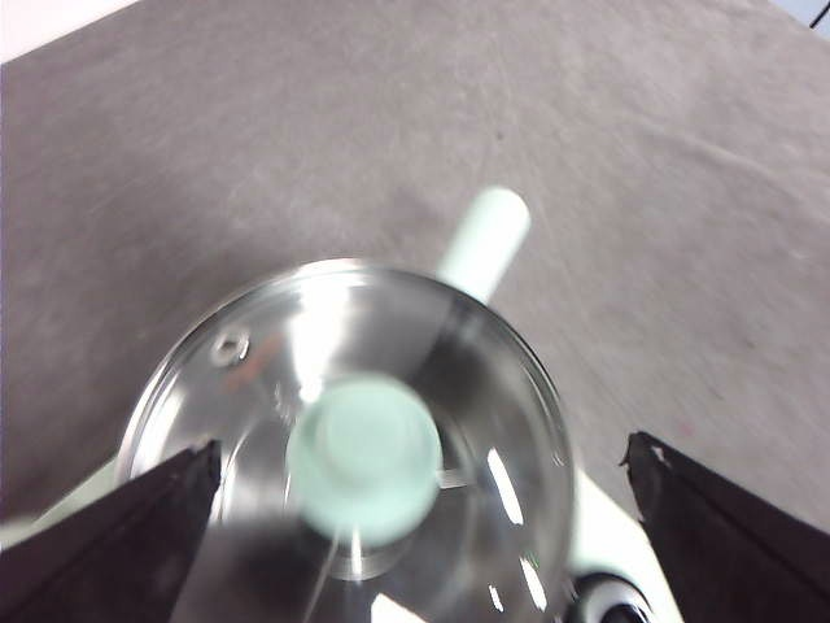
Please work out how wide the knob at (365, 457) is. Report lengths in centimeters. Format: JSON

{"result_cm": 4.8}

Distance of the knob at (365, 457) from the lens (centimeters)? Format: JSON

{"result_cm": 16.8}

